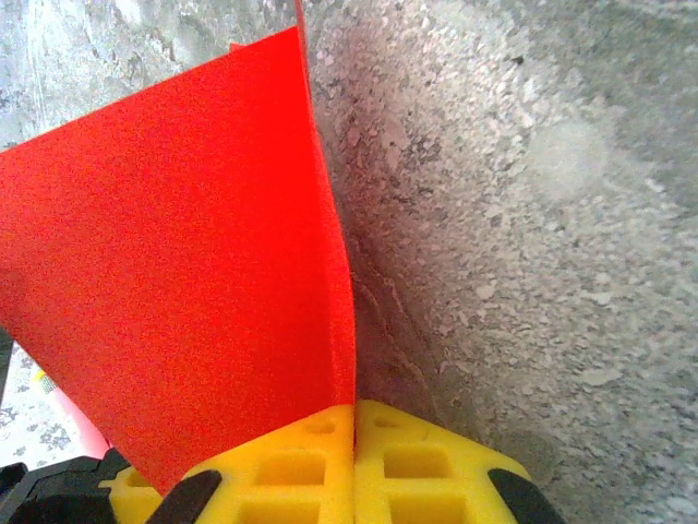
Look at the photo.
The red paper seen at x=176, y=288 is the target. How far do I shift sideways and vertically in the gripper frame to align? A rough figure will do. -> Shift 4 cm to the left and 3 cm up.
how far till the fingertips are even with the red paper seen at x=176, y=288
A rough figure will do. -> 1 cm or so.
